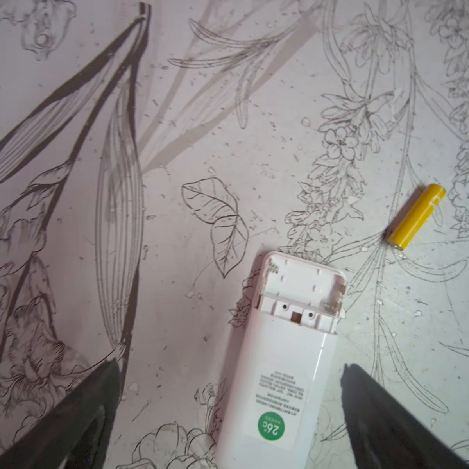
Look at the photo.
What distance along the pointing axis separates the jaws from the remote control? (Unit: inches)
1.9
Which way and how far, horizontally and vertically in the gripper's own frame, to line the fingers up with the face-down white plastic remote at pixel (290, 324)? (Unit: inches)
right: 1.5; down: 1.2
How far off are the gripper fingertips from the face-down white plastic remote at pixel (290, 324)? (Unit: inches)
2.9
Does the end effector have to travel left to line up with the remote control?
nope
